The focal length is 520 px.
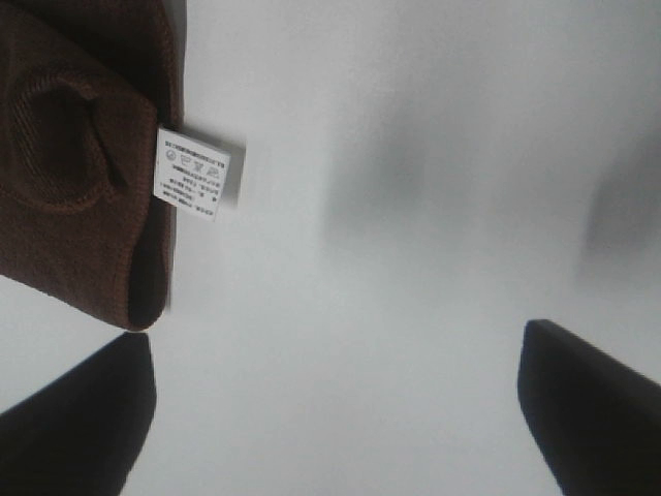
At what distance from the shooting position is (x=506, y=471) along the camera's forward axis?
179 millimetres

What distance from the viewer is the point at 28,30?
0.170 metres

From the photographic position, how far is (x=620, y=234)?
142 millimetres

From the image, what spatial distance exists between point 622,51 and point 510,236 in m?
0.055

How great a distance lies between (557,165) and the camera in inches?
5.57

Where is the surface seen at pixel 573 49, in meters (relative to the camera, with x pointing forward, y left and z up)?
(0.131, -0.061, 0.046)

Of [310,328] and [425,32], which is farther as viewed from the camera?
[310,328]

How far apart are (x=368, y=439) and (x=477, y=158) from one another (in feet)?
0.373

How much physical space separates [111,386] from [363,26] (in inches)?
4.39

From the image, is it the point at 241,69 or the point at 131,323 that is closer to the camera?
the point at 241,69

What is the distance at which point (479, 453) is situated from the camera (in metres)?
0.181

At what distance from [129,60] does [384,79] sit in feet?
0.277

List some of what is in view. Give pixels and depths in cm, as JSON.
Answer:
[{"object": "label", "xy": [197, 173], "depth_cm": 16.7}]

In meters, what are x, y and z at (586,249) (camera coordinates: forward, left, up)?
(0.146, -0.072, -0.005)

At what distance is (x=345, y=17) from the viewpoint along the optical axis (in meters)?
0.147

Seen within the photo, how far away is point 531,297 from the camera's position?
0.512 ft

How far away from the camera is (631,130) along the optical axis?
0.133 meters
